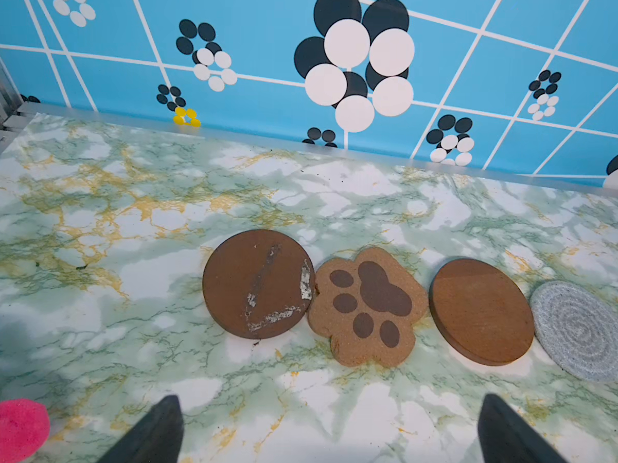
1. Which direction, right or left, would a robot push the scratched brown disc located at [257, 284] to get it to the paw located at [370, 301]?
Right
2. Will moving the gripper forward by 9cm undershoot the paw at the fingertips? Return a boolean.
True
